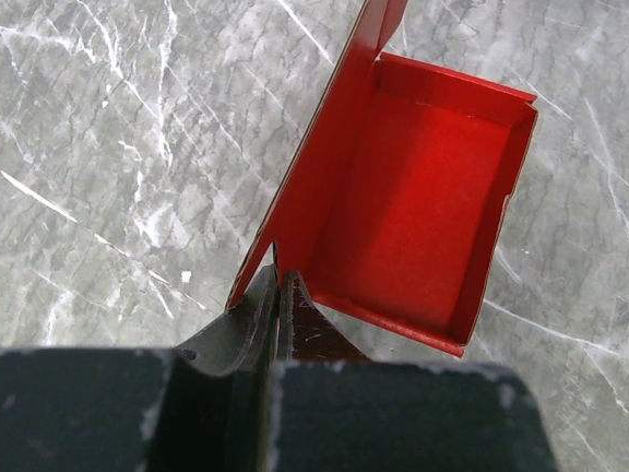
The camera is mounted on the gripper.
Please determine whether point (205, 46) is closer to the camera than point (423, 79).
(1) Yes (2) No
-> (2)
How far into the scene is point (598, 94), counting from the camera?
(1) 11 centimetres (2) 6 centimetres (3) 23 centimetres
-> (3)
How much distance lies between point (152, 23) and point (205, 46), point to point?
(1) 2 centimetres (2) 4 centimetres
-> (2)
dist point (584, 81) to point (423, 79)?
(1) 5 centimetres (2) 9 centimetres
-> (2)
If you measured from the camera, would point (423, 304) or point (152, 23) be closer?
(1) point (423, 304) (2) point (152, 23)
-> (1)
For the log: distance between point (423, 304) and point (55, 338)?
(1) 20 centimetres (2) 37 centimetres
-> (1)
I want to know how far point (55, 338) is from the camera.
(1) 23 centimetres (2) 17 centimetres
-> (1)
